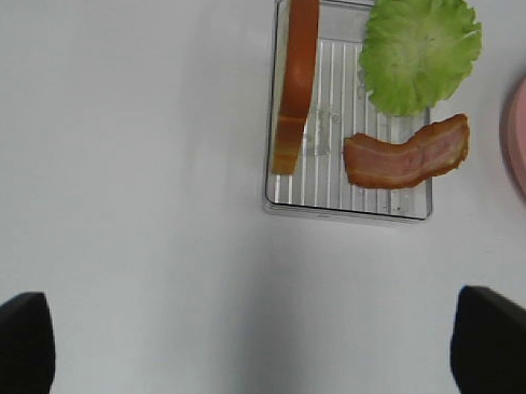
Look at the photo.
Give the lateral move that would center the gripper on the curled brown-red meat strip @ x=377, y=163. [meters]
Best guess: 0.115 m right.
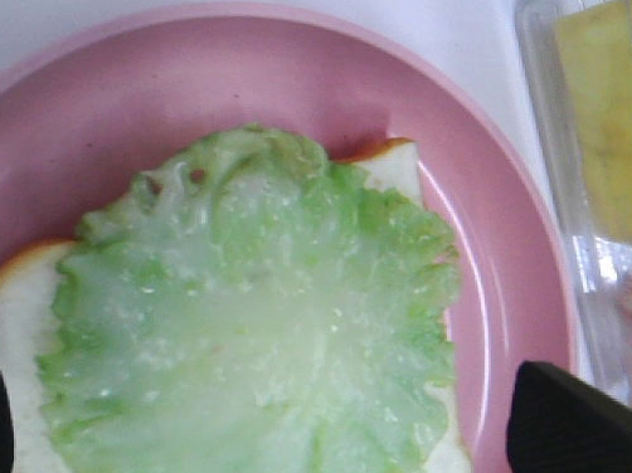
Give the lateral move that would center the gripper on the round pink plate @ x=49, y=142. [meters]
Best guess: 0.050 m left.
